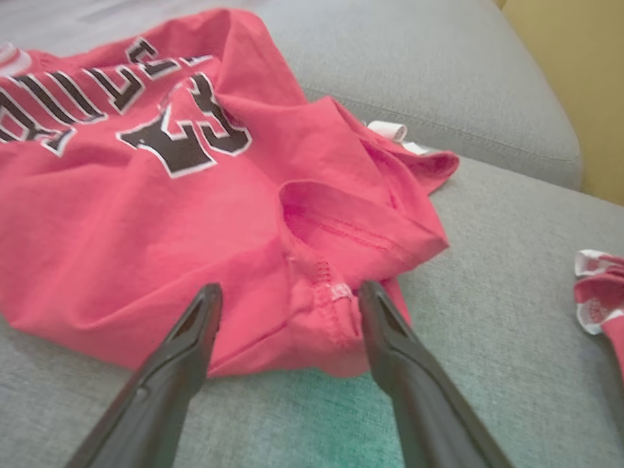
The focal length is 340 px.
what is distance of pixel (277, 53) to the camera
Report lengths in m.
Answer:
about 0.263 m
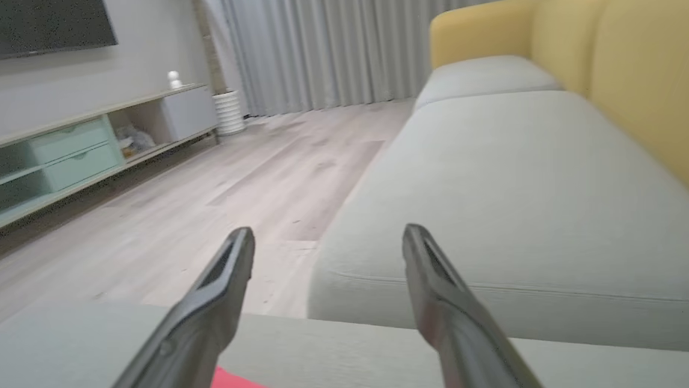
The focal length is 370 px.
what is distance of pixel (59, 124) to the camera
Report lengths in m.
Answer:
about 1.774 m
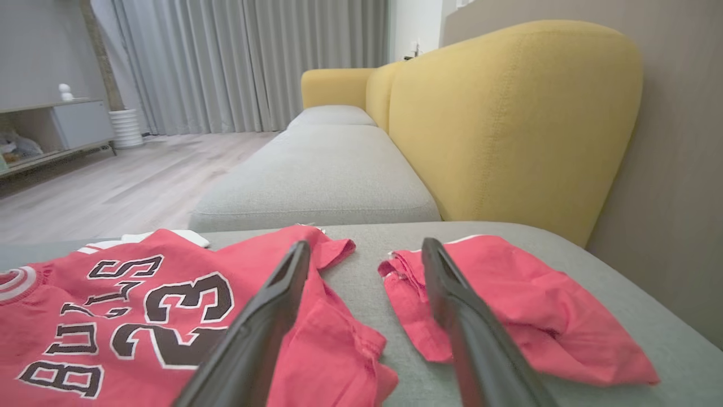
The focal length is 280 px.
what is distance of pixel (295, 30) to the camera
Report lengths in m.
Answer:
about 3.033 m
